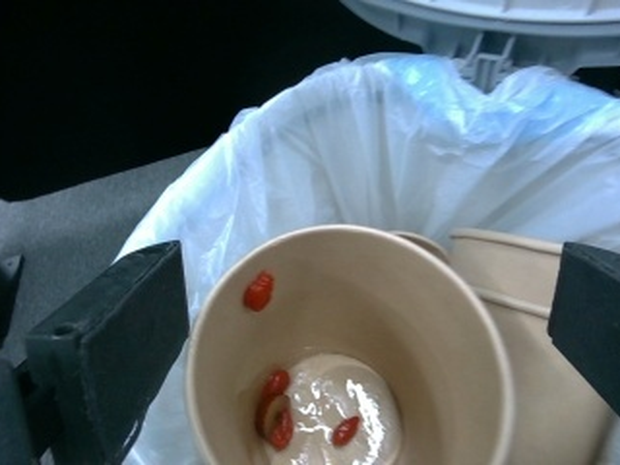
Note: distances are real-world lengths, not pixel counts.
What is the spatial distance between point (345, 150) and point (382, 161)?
0.022 metres

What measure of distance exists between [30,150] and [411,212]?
1.165 meters

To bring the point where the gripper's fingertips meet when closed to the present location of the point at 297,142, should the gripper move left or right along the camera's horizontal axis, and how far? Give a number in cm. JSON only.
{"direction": "left", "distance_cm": 2.1}

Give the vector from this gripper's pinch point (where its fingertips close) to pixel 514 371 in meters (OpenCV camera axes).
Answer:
(0.050, 0.037, 0.017)

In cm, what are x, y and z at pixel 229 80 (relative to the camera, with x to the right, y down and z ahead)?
(-20.0, -38.1, 106.3)

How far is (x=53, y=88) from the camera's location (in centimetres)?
97.4

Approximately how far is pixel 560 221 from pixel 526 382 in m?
0.090

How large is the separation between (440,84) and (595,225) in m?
0.091

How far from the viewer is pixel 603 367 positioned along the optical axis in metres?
0.075

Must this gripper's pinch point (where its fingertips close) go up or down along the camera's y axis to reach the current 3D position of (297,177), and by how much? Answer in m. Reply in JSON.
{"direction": "up", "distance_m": 0.036}

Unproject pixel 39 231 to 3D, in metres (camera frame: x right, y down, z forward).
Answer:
(-0.959, -0.003, 1.537)

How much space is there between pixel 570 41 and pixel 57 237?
1.659 metres

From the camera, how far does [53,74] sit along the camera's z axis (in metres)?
0.948

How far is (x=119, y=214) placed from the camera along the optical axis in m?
1.529

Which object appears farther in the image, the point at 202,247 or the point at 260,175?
the point at 260,175

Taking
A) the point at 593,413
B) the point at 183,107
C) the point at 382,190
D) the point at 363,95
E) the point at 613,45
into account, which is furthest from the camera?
the point at 183,107

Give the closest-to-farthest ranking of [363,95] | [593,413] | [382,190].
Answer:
[593,413], [363,95], [382,190]

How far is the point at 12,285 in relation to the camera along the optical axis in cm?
136.9

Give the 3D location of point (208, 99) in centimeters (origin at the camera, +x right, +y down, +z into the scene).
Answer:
(-25.9, -34.0, 109.0)

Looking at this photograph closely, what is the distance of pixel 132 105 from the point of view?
3.461 ft

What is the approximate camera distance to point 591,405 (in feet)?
0.392

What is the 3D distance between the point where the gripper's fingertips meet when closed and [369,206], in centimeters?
15.0

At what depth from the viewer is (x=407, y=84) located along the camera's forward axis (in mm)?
204

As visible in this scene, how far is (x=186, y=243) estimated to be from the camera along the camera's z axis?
17.3cm

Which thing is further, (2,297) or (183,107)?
(2,297)

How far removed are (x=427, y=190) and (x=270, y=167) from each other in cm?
8.5
